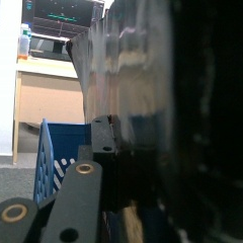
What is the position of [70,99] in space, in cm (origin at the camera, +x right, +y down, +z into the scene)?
(-36.4, -15.4, 152.2)

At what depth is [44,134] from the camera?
0.21m

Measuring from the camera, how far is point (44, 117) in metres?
1.51

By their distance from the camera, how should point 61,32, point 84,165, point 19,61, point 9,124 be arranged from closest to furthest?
point 84,165 < point 19,61 < point 9,124 < point 61,32

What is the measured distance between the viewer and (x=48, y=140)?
0.19 metres

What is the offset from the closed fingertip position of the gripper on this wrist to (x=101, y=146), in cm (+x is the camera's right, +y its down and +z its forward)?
(-0.3, 0.3, -2.3)

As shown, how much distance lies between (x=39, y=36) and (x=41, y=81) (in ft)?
1.66

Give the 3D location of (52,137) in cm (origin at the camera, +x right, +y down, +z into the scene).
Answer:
(-7.8, 1.8, 23.7)

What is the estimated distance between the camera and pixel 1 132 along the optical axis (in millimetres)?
1414

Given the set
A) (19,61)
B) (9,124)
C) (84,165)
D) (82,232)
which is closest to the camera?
(82,232)

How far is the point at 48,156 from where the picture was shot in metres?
0.18

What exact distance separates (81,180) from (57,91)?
1.48 meters

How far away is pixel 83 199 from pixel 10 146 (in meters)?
1.64

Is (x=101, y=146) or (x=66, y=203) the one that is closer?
(x=66, y=203)

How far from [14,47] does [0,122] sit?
50.4 cm

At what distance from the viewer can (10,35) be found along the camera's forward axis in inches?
47.59

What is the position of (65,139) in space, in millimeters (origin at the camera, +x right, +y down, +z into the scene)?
(-65, 20, 246)

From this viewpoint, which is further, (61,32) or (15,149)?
(61,32)

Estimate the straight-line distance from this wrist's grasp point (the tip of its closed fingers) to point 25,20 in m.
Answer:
1.80

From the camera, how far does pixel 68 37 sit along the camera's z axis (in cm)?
176.4

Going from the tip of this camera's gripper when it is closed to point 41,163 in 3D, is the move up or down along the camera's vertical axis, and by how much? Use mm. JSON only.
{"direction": "down", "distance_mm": 36}

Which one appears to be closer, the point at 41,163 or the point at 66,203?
the point at 66,203

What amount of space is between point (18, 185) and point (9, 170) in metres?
0.18

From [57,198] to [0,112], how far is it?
1519 mm

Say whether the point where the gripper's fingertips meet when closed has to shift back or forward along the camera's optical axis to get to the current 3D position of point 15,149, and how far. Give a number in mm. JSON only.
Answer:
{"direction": "forward", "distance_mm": 1394}

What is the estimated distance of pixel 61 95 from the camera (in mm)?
1487

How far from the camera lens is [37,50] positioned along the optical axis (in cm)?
176.7
